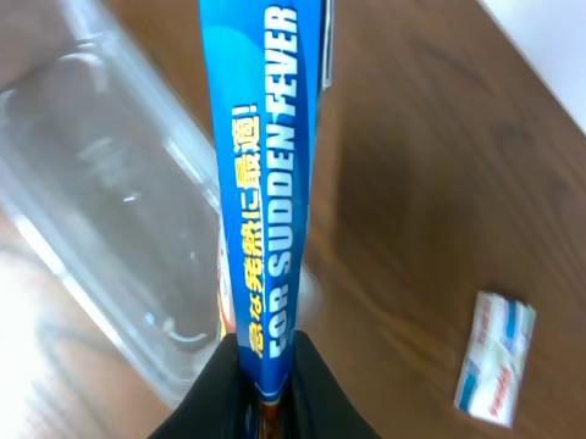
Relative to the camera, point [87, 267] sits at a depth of 339 mm.
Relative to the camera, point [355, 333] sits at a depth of 401 mm.
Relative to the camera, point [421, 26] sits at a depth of 449 mm.
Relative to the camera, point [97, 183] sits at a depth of 346 mm.
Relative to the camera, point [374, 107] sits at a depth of 426 mm.
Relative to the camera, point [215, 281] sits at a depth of 368 mm.
